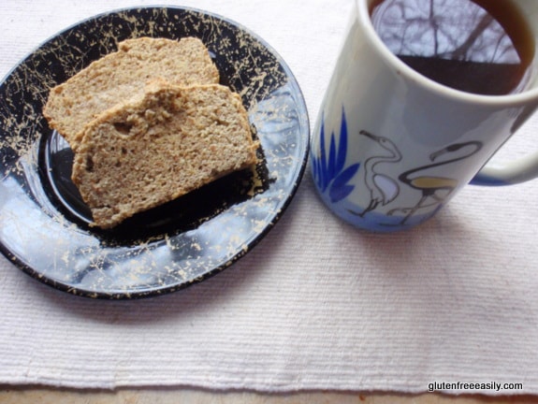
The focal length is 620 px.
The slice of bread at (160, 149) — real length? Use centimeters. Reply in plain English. Roughly 9.0 centimetres.
